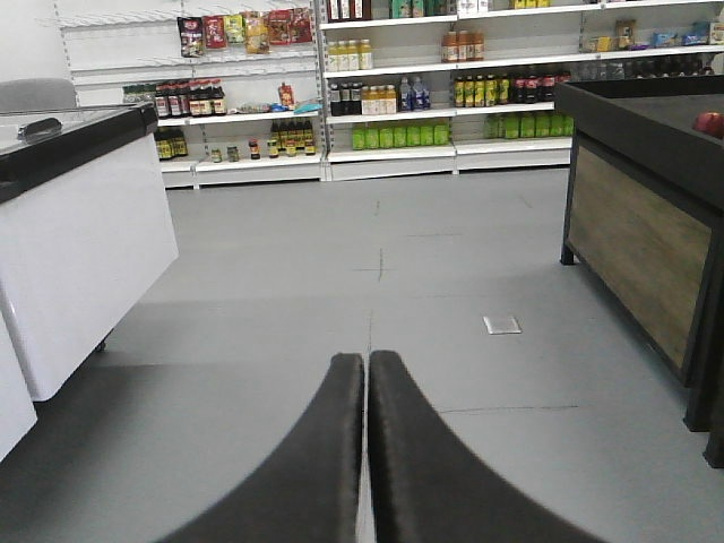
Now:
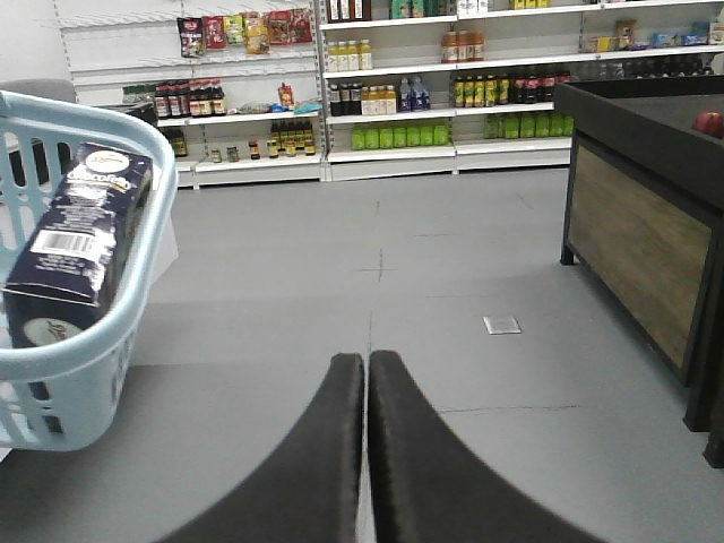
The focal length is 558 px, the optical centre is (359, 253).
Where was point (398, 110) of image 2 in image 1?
[398, 110]
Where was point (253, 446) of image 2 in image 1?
[253, 446]
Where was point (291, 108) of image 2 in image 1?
[291, 107]
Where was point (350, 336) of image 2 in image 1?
[348, 336]
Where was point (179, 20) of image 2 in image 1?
[179, 20]
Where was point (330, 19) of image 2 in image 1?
[331, 19]
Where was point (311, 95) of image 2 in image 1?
[311, 95]
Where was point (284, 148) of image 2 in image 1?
[284, 148]
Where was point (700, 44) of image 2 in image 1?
[700, 44]
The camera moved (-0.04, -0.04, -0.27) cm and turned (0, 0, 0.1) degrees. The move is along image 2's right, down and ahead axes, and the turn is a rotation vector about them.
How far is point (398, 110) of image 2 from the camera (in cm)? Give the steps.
Same point in image 1: (398, 110)
Lens distortion: small
With the camera's turn undone = (398, 110) rotated by (0, 0, -0.1) degrees = (398, 110)
Parallax in x = 398 − 398 = 0 px, too small to triangulate
Estimated depth ≈ 394.4 cm
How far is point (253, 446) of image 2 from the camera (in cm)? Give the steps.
Same point in image 1: (253, 446)
Lens distortion: small
With the camera's turn undone = (253, 446) rotated by (0, 0, -0.1) degrees = (253, 446)
Parallax in x = 253 − 253 = 0 px, too small to triangulate
Estimated depth ≈ 151.1 cm
